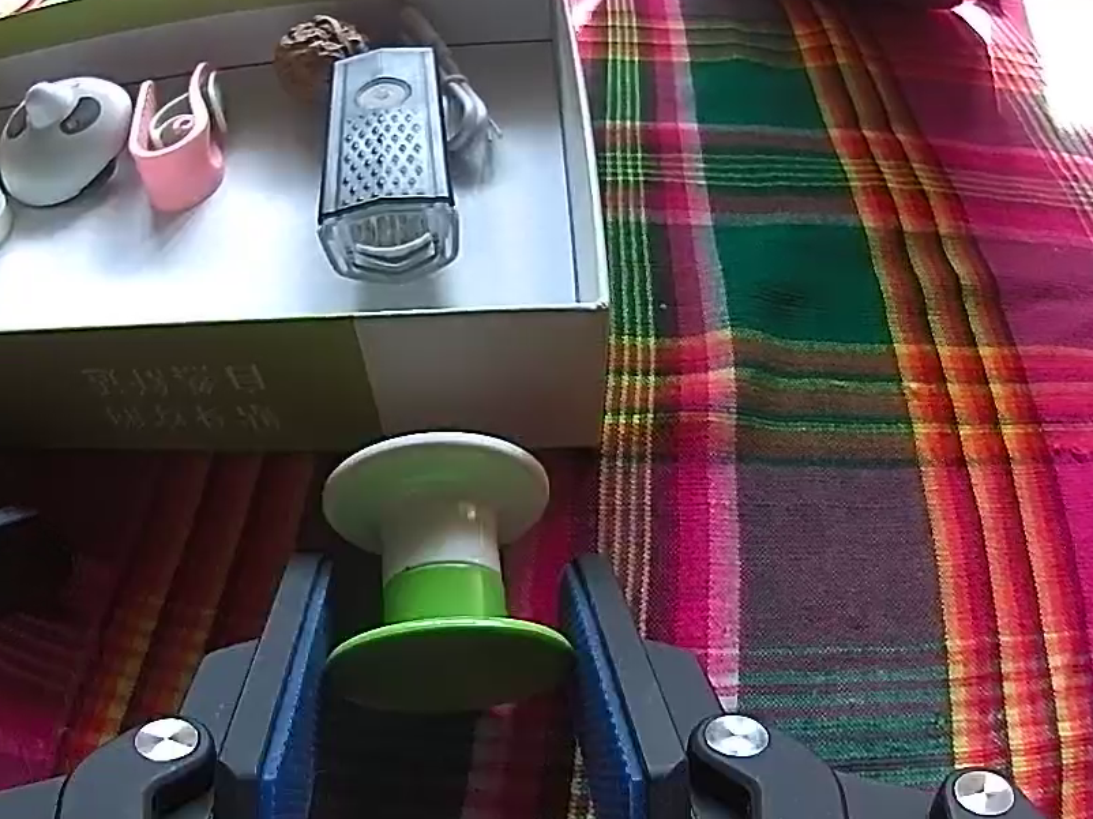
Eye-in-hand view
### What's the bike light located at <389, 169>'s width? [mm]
It's about 26 mm across.

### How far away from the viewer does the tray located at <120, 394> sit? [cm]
Its depth is about 14.0 cm.

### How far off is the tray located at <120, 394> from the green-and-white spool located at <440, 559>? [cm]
Looks like 6.7 cm.

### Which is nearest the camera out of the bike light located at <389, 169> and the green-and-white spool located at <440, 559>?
Pretty sure it's the green-and-white spool.

